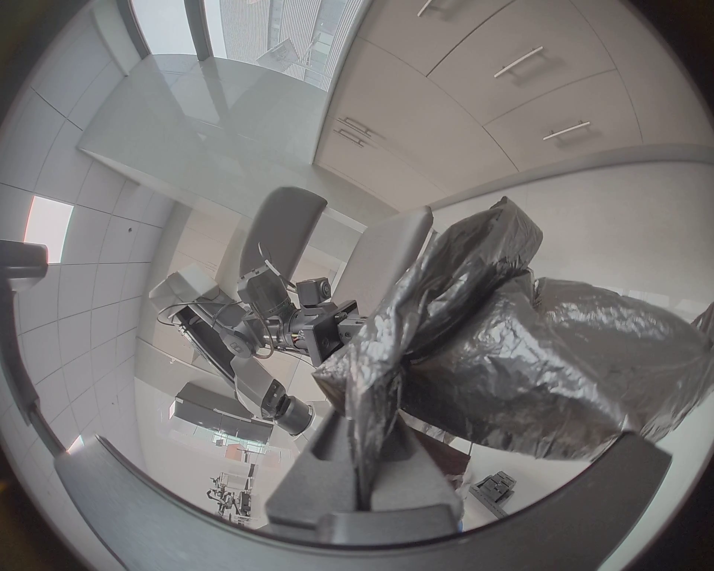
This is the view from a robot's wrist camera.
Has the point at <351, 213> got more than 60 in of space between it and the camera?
No.
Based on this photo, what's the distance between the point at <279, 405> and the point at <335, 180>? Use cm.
114.0 cm.
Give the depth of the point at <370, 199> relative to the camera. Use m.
1.148 m.
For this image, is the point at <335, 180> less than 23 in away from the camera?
No.
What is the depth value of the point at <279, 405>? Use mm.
379 mm.
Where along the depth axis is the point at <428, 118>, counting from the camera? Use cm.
47.7 cm.
